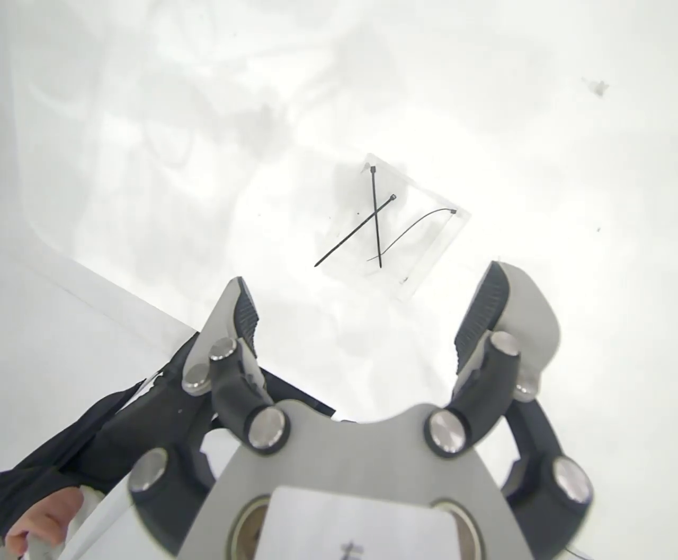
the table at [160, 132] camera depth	239 millimetres
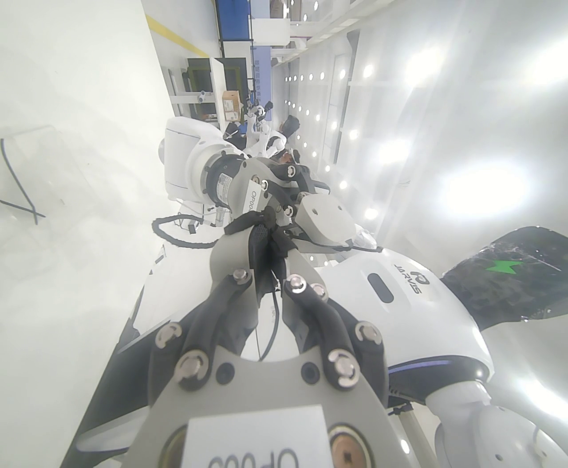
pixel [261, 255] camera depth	120 millimetres
